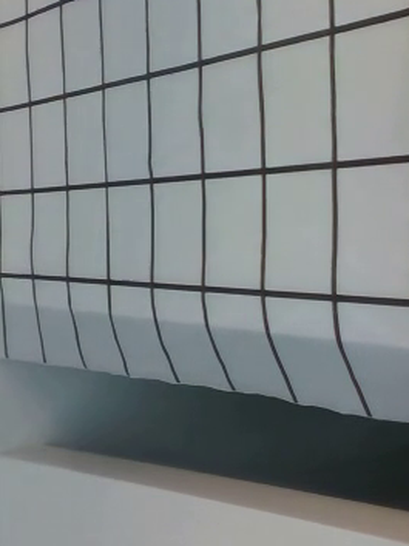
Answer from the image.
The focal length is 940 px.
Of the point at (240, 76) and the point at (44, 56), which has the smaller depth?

point at (240, 76)

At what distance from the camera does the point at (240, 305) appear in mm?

423

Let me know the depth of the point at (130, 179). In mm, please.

491

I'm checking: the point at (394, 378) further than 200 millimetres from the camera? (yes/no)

Yes.

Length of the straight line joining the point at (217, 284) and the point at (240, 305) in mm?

19

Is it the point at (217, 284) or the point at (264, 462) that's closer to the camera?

point at (217, 284)

